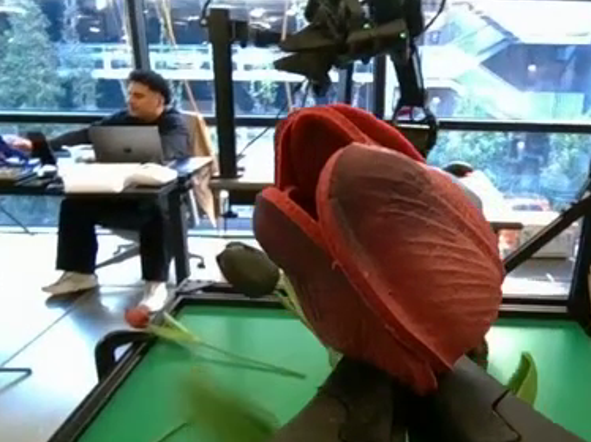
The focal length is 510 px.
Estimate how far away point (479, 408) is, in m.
0.07
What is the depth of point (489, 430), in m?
0.06
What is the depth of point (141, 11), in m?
3.07
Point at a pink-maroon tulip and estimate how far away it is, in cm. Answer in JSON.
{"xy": [383, 240], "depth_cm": 8.5}
